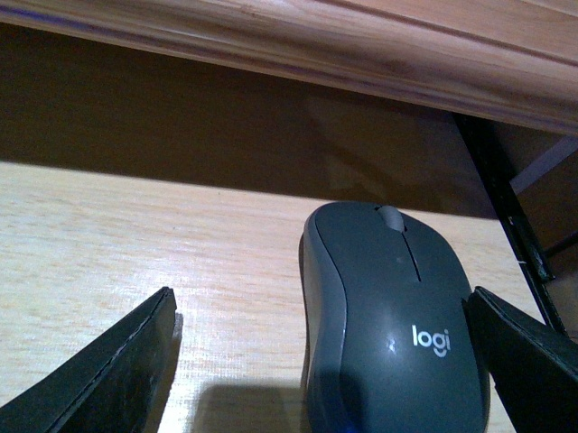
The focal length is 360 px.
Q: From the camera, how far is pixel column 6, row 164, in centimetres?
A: 13.6
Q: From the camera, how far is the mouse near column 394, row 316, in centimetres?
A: 9.8
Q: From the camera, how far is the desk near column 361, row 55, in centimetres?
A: 10.6
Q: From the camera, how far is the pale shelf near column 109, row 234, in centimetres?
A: 13.0
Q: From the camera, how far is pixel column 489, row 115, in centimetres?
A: 13.0
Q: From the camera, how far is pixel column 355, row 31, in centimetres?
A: 10.2
